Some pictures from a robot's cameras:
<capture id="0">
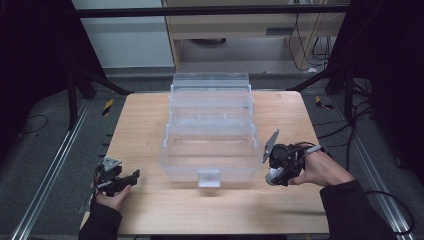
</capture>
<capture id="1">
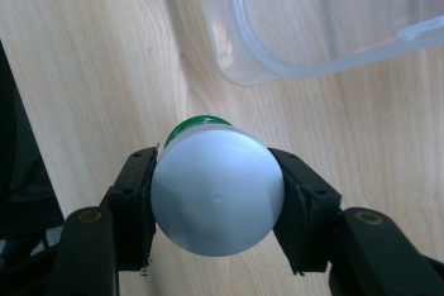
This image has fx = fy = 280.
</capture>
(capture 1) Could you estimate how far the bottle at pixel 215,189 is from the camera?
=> Depth: 3 inches.
